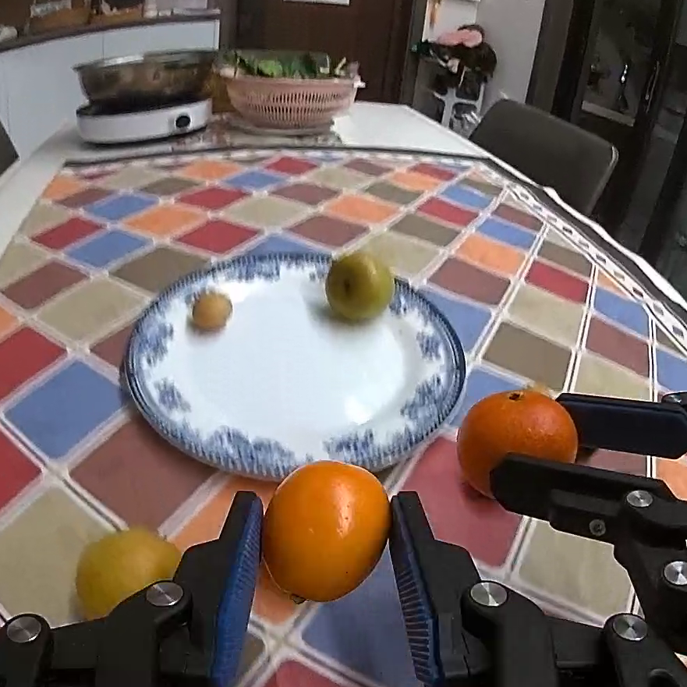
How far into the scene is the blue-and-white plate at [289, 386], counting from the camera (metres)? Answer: 0.29
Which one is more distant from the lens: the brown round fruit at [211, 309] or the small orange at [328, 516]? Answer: brown round fruit
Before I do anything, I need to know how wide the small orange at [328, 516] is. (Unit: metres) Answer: 0.03
